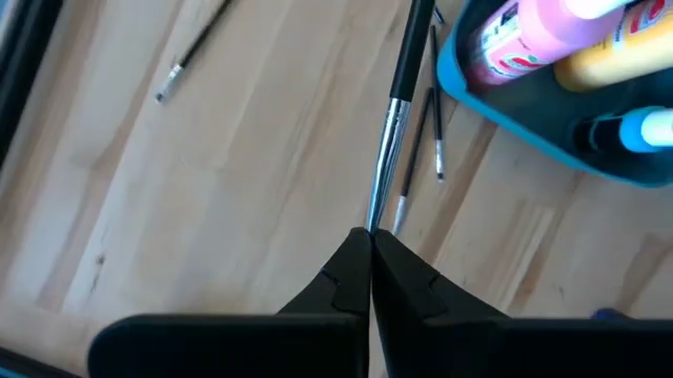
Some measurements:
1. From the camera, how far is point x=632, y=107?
0.310 m.
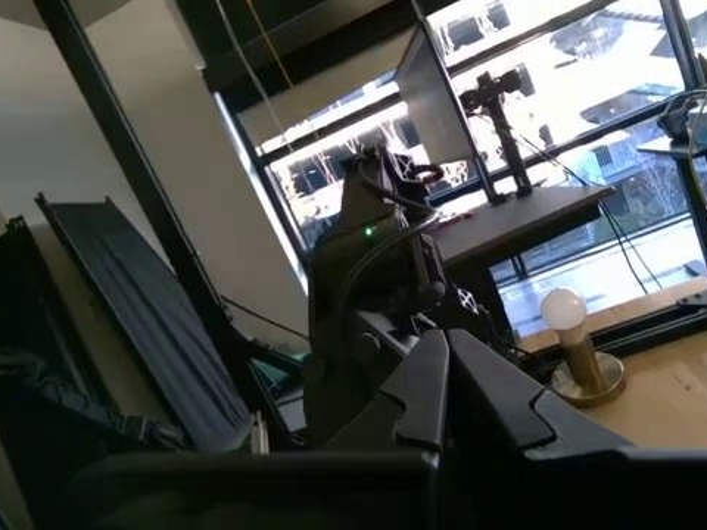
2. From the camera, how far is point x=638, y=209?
3.259 m.
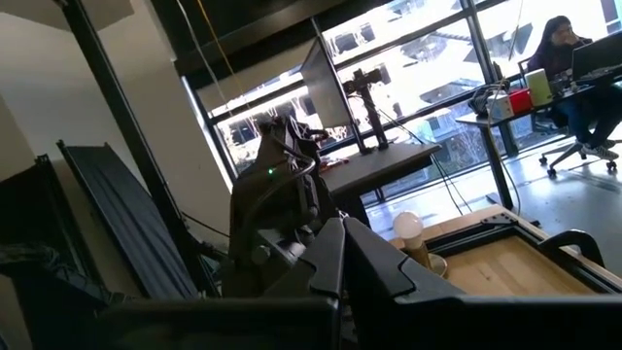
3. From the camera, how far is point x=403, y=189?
3.641 m.
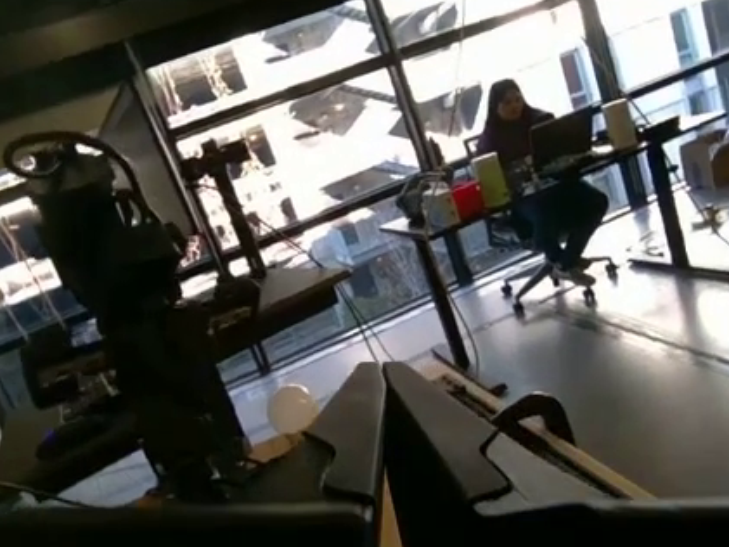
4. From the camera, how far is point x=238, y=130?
3.560 m.
